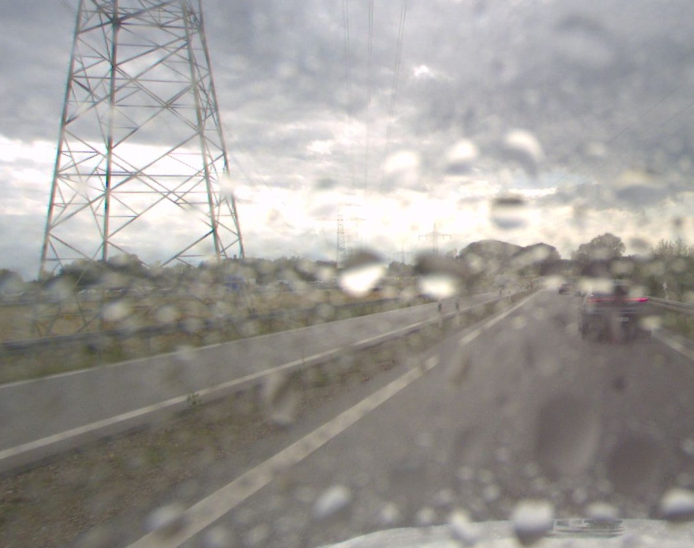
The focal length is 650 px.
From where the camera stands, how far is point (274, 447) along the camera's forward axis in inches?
262

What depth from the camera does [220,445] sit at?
7141 millimetres

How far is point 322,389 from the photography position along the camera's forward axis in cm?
1050

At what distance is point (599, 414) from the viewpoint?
6.73 meters

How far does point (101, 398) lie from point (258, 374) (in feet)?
7.77

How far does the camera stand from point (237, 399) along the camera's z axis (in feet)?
33.6

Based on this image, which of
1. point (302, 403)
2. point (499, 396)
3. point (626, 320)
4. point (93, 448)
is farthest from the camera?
point (626, 320)

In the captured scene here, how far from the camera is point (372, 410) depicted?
8024 mm

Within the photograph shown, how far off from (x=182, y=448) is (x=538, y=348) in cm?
876

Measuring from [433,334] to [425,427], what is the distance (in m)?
13.2

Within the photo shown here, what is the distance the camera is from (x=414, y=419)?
7231 mm

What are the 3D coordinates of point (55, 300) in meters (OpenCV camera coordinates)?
(-15.90, 1.58, 45.80)

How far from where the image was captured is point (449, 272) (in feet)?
75.1

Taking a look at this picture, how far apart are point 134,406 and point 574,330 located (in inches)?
348

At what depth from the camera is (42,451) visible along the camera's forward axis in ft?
25.2

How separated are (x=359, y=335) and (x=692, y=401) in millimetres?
14541

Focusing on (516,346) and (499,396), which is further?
(516,346)

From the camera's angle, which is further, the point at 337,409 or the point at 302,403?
the point at 302,403

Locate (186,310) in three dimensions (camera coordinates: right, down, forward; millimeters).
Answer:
(-8636, 2149, 43226)

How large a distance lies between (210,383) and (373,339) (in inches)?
310

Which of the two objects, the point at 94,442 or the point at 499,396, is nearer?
the point at 94,442

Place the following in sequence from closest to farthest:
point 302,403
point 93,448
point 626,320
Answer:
point 93,448 < point 302,403 < point 626,320

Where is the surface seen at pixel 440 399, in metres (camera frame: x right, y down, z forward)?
(1.22, 1.61, 8.44)
